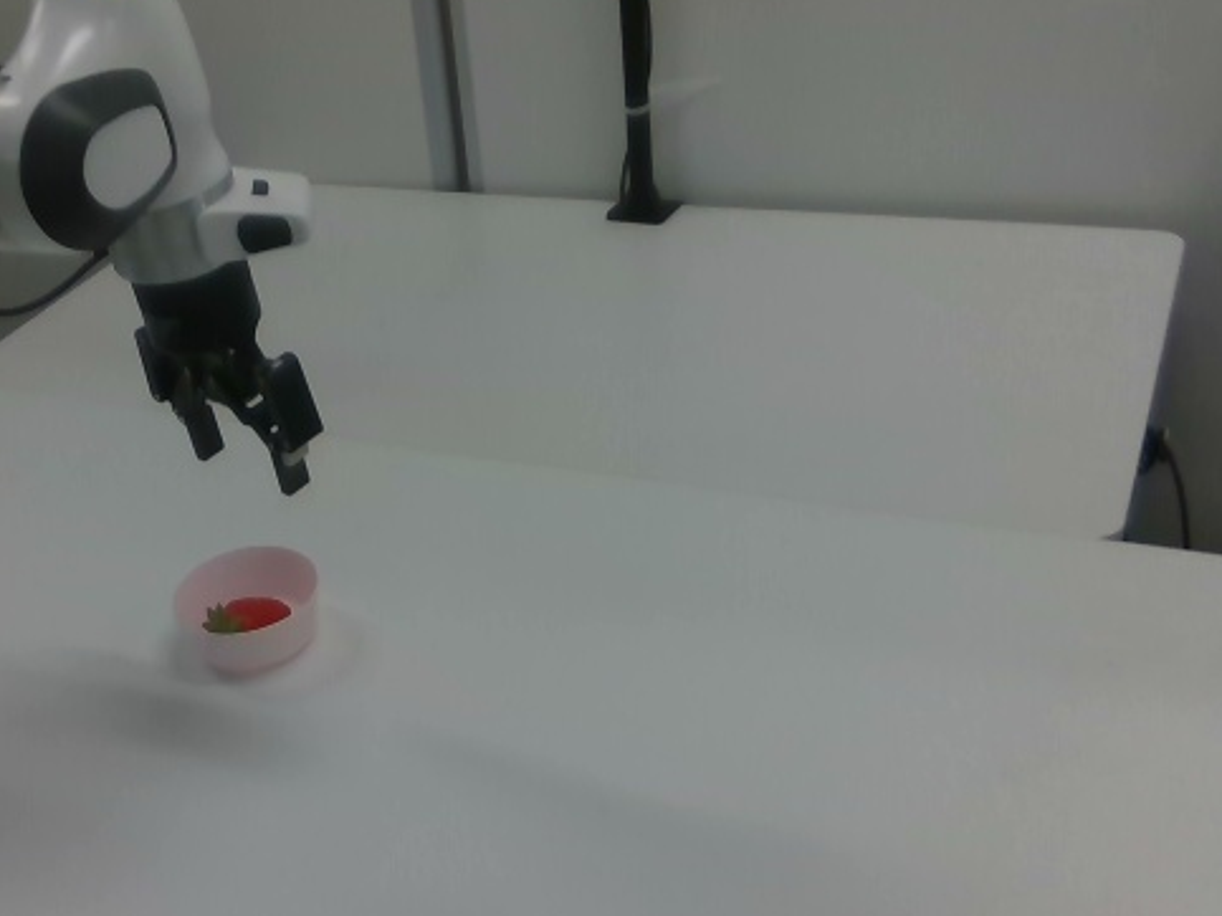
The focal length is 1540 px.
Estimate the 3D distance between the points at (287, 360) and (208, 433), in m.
0.137
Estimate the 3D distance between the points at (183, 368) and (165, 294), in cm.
7.5
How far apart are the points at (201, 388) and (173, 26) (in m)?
0.247
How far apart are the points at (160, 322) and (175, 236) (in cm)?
6.7
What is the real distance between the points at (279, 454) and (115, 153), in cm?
25.1
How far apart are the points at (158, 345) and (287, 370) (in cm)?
8.6
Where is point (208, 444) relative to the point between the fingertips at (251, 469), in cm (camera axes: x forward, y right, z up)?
2.2, -3.3, 1.9
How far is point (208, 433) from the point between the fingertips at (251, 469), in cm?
4.6
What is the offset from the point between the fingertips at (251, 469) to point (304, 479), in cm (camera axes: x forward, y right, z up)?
-3.9, 4.0, -0.8
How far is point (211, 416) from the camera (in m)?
1.084
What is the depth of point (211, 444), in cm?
109.1
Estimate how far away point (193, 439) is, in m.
1.079
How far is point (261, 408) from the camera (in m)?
1.002
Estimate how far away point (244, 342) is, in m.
0.979
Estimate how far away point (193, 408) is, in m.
1.072
